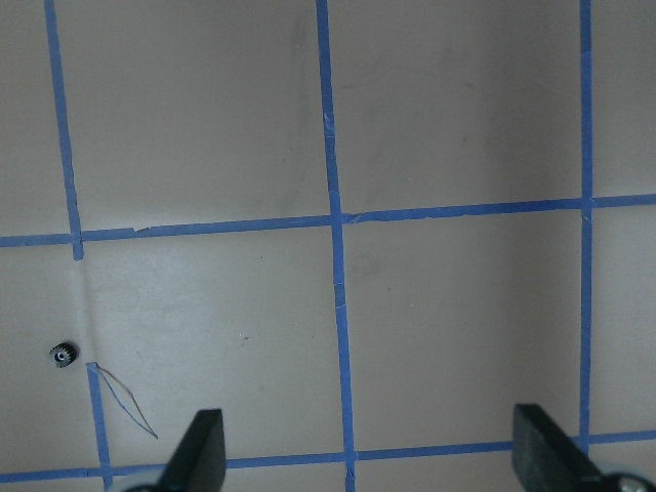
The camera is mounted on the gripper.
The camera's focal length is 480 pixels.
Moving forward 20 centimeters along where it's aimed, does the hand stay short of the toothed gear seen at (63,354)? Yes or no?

Yes.

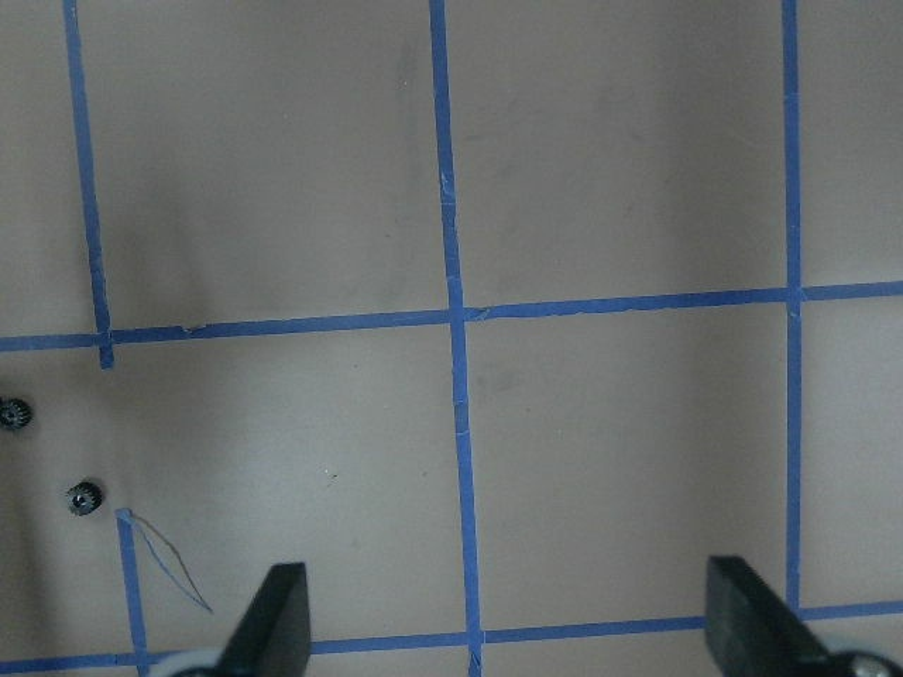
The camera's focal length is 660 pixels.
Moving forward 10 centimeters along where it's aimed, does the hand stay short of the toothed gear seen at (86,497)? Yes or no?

Yes.

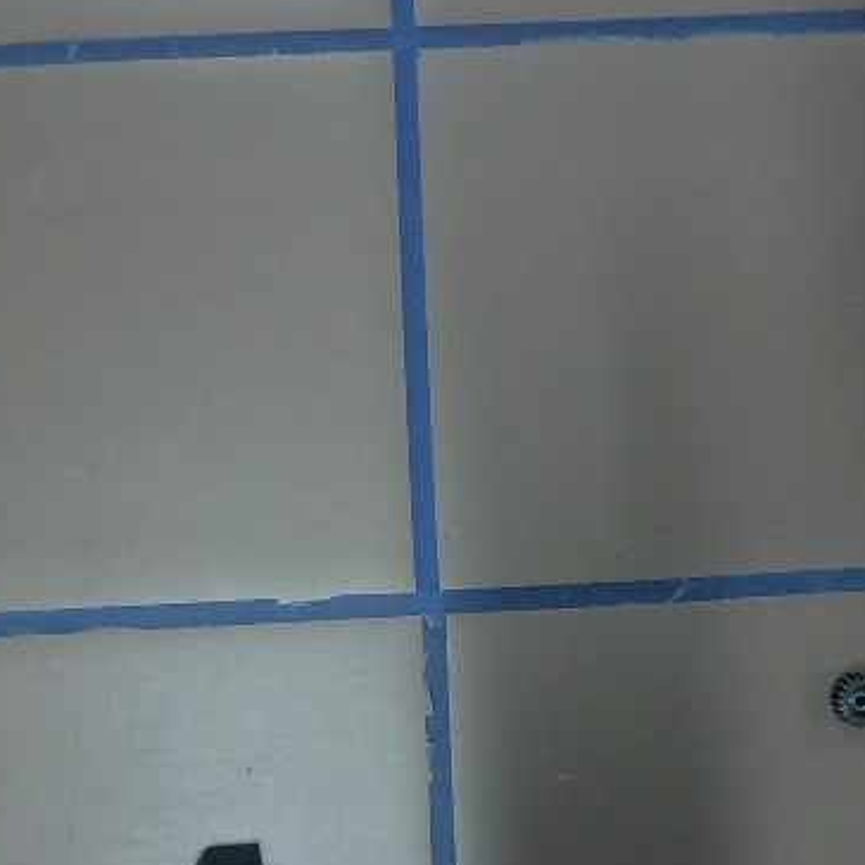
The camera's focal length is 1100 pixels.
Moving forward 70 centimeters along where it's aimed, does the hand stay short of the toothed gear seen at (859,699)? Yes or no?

No.

